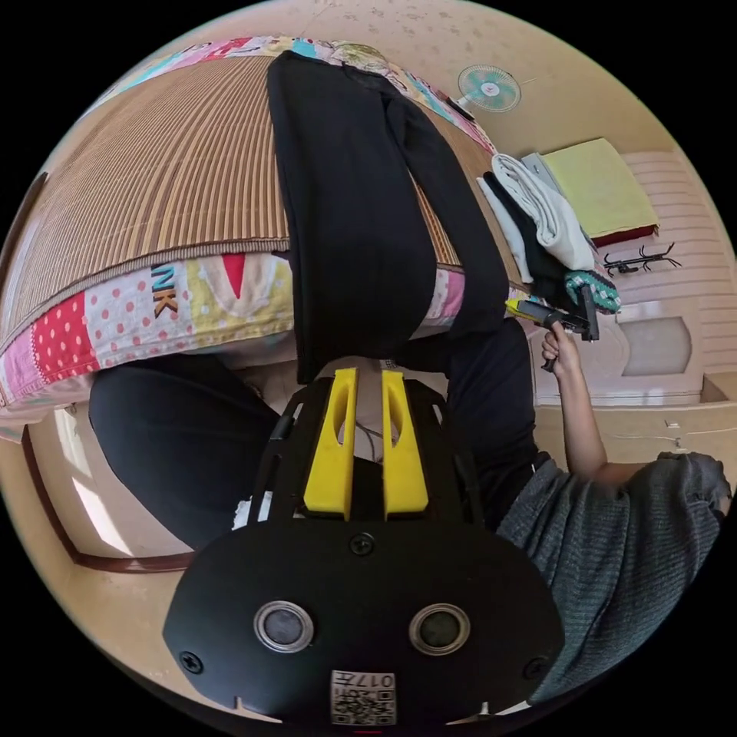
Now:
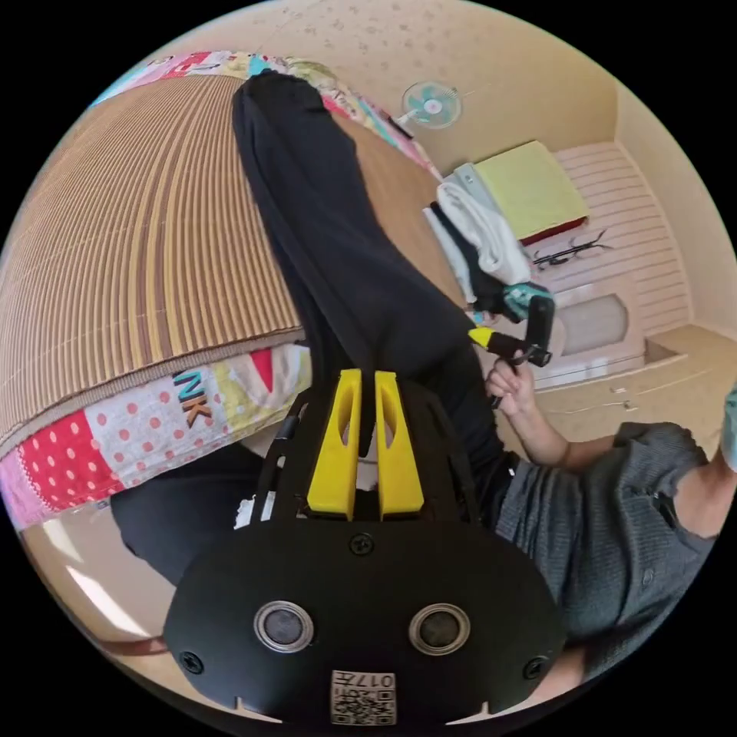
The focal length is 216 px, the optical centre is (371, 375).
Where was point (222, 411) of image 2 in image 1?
[187, 309]
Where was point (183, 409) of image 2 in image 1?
[154, 299]
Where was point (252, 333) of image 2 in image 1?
[230, 237]
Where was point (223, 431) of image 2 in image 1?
[187, 329]
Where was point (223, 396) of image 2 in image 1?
[190, 294]
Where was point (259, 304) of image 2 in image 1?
[246, 216]
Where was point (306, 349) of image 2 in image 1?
[285, 262]
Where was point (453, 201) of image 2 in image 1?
[508, 172]
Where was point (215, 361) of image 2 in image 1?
[188, 259]
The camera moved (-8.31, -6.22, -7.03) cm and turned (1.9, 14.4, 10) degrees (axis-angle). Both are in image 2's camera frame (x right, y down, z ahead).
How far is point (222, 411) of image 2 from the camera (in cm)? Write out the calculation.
In image 1: (187, 309)
Lens distortion: too large to triangulate
Depth ≈ 18.5 cm
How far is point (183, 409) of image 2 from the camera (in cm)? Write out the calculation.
In image 1: (154, 299)
Lens distortion: too large to triangulate
Depth ≈ 15.2 cm
